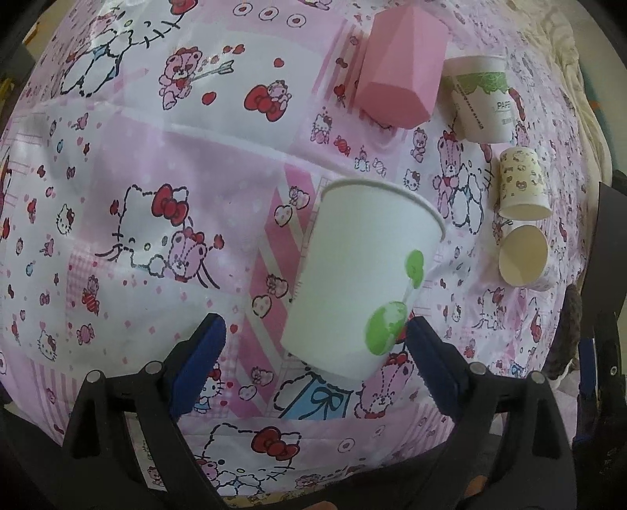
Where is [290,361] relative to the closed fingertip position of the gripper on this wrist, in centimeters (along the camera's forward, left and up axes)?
(0.5, 1.4, -3.2)

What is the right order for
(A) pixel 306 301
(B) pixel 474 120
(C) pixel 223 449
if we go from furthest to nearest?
1. (B) pixel 474 120
2. (C) pixel 223 449
3. (A) pixel 306 301

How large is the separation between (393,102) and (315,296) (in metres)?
0.13

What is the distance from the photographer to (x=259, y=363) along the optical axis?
0.13 meters

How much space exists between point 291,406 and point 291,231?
0.12 meters

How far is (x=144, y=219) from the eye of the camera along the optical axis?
112 mm

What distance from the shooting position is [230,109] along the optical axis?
0.12 m

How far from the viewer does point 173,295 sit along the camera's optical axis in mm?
118

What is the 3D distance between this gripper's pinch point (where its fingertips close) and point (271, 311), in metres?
0.03

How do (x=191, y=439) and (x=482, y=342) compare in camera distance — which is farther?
(x=482, y=342)

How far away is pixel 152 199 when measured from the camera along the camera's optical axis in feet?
0.37

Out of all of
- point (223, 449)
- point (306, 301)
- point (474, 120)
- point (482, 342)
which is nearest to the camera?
point (306, 301)

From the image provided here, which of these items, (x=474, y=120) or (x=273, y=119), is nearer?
(x=273, y=119)

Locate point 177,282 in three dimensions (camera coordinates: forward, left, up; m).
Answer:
(0.120, 0.078, -0.017)

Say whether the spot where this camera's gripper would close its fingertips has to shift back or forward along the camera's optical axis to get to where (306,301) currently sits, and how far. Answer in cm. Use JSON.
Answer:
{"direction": "back", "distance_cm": 2.7}

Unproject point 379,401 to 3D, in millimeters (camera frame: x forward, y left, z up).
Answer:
(164, -52, -122)

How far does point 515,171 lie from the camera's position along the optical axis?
179mm

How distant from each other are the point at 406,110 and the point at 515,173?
160mm

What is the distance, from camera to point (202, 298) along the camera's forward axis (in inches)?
4.91

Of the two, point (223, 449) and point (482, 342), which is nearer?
point (223, 449)

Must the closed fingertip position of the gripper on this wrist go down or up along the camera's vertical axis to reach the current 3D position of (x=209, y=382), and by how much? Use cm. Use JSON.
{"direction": "down", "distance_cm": 4.1}

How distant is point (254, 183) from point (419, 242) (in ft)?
0.32

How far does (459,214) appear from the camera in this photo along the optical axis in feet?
0.63

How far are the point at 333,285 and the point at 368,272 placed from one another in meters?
0.01

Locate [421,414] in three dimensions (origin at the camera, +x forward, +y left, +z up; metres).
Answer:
(0.188, -0.109, -0.167)

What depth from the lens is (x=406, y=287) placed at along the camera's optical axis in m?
0.10

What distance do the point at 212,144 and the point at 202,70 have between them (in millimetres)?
59
